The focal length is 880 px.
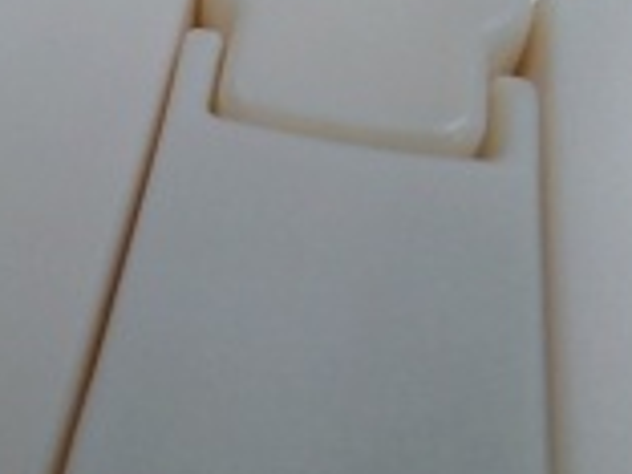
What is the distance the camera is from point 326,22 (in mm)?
64

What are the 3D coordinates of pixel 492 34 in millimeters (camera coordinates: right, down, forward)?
(12, -15, 66)

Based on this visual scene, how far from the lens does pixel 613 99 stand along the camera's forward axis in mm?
65

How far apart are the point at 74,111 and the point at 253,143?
0.012 metres

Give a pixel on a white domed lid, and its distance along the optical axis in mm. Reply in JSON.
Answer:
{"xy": [322, 285], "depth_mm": 54}

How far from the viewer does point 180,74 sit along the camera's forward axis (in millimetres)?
61

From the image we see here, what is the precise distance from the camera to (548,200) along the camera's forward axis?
0.196ft

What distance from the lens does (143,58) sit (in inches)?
2.41

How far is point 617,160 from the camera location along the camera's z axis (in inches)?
2.43

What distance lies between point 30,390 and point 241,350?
1.2 cm

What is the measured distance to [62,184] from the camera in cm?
5.5

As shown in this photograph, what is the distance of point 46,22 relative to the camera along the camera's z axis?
0.062m

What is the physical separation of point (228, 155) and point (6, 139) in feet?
0.049

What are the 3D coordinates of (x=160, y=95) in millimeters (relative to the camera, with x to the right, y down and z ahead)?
(-11, -10, 60)

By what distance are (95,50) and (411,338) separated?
0.030 m
